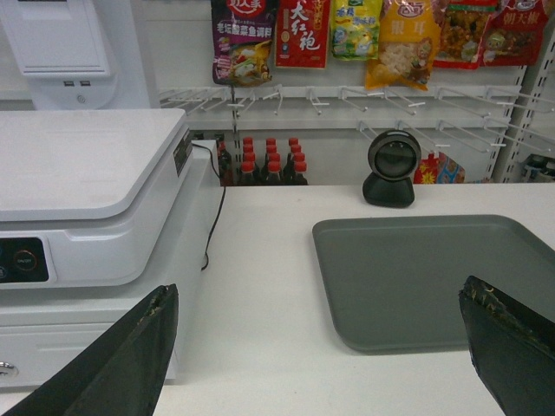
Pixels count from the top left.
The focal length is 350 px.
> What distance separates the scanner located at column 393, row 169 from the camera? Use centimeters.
Approximately 64.0 cm.
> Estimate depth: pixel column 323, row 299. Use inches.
Roughly 17.6 in from the viewpoint.
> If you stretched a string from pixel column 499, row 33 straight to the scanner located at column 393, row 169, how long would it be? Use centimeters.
My estimate is 66.4 cm.
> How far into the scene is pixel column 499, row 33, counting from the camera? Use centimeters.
It's roughly 96.8 cm from the lens.
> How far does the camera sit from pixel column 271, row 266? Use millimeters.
I'd say 506 mm.
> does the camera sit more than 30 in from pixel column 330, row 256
no
